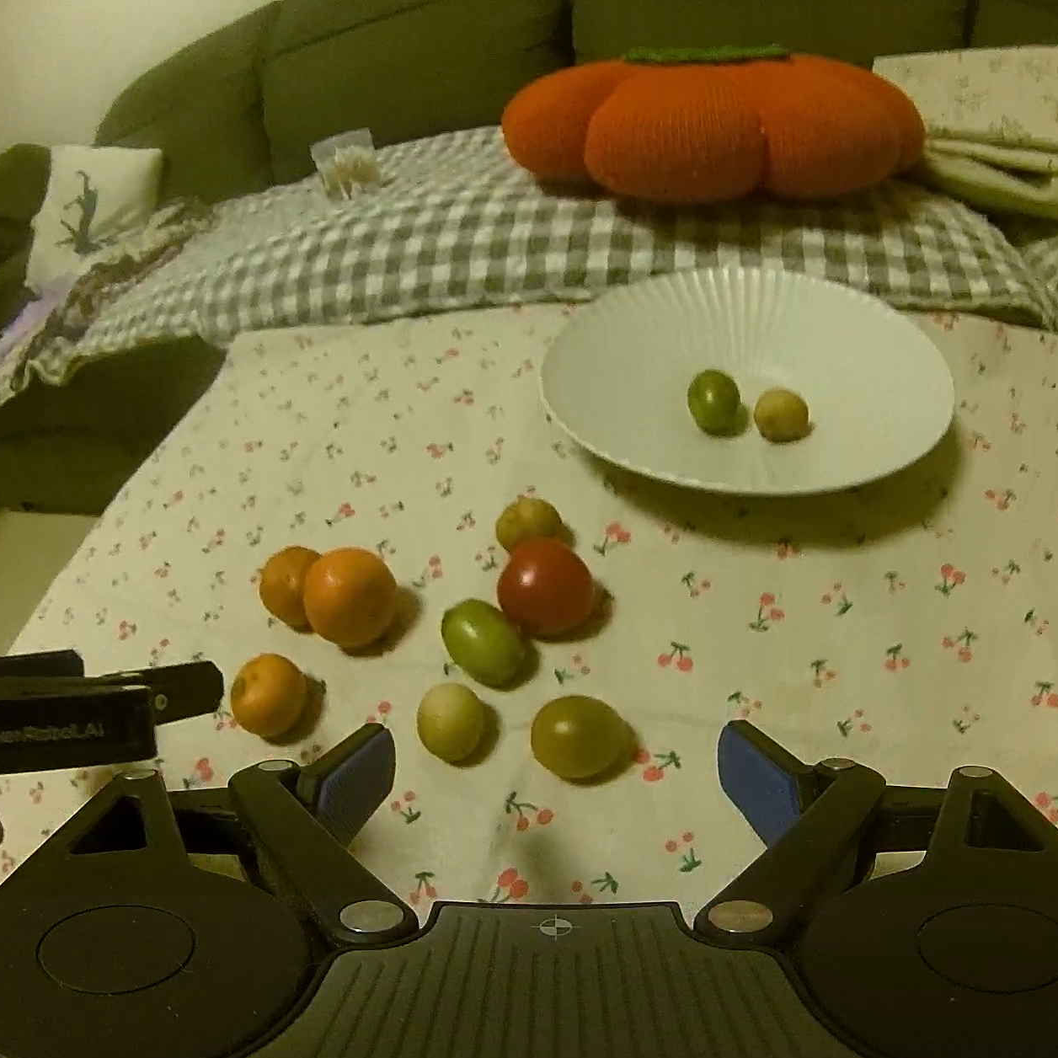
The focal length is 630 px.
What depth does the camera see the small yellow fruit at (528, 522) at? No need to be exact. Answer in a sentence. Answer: The depth of the small yellow fruit at (528, 522) is 269 mm.
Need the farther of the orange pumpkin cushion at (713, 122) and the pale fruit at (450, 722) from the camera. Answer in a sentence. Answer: As for the orange pumpkin cushion at (713, 122) and the pale fruit at (450, 722), the farther away is the orange pumpkin cushion.
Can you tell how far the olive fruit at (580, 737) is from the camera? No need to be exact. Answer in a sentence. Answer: The distance between the camera and the olive fruit at (580, 737) comes out to 203 mm.
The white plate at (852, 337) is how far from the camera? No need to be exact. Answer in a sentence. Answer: The z-distance from the camera to the white plate at (852, 337) is 313 mm.
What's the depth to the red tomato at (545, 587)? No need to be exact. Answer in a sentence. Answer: The red tomato at (545, 587) appears at a camera distance of 240 mm.
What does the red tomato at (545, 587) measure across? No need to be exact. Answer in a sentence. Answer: The red tomato at (545, 587) has a width of 36 mm.
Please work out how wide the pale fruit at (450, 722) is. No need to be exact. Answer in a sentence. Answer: Width-wise, the pale fruit at (450, 722) comes in at 26 mm.
